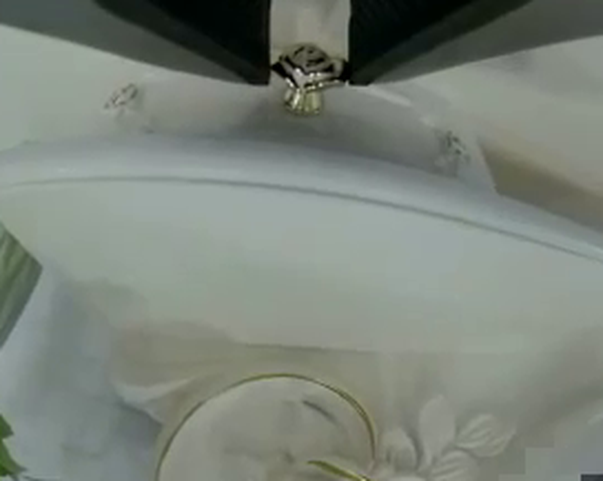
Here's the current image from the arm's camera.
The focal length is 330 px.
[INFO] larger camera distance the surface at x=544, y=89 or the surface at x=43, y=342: surface at x=43, y=342
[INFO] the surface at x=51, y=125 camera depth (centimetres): 17.6
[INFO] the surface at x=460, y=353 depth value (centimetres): 20.2
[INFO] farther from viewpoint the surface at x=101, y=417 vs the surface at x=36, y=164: surface at x=101, y=417
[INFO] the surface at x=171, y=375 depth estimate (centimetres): 16.0
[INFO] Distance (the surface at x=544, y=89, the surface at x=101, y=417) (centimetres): 32.2
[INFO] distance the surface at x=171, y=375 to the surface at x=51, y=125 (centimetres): 16.6
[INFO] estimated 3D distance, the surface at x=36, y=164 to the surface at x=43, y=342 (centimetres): 18.0
